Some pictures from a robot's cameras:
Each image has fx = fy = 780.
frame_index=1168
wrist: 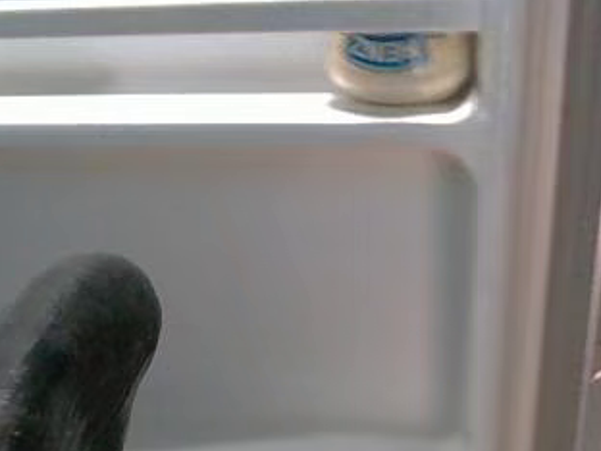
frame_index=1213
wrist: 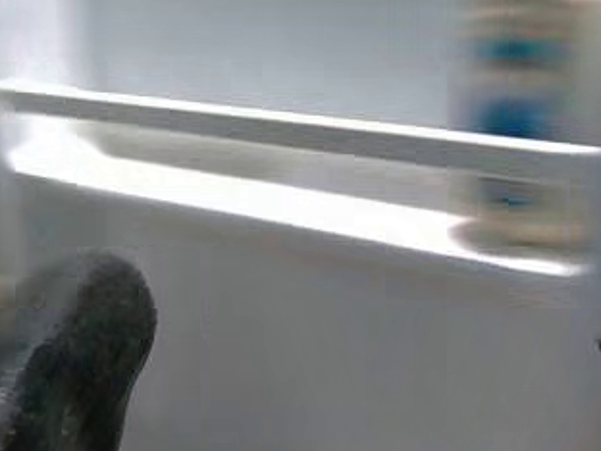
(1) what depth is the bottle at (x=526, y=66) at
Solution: roughly 305 millimetres
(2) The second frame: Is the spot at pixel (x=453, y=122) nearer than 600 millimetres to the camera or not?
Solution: yes
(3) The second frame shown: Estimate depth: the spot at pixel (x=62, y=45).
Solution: roughly 489 millimetres
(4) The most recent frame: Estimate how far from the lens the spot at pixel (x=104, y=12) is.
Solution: roughly 472 millimetres
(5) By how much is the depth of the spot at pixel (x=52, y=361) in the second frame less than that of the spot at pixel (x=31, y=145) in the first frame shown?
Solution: 247 millimetres
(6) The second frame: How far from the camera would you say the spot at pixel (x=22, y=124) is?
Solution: roughly 455 millimetres
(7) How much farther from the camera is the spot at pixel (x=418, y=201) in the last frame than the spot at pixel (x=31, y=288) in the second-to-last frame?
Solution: 253 millimetres
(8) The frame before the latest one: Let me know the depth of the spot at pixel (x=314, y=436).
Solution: roughly 413 millimetres
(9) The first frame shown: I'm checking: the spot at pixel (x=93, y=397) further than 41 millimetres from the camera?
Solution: yes
